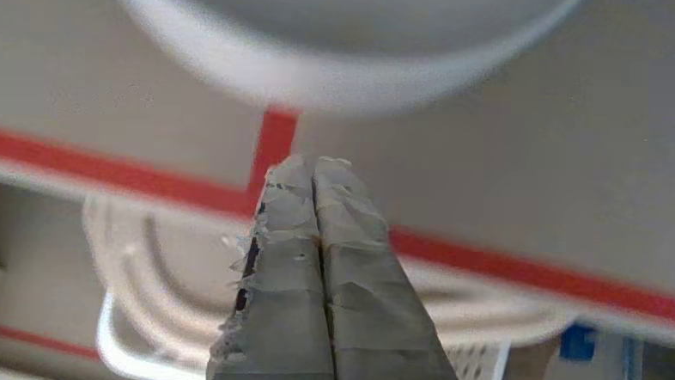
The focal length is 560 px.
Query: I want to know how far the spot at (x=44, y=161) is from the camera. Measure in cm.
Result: About 14.1 centimetres.
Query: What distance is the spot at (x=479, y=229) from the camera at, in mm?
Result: About 165 millimetres.
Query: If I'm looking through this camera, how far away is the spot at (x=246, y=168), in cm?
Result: About 15.4 centimetres.
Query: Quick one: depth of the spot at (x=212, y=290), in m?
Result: About 0.236 metres.
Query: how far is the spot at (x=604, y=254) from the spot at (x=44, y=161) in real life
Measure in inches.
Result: About 6.3 inches.
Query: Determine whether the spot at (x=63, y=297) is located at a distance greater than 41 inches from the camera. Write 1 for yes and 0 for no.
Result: 0
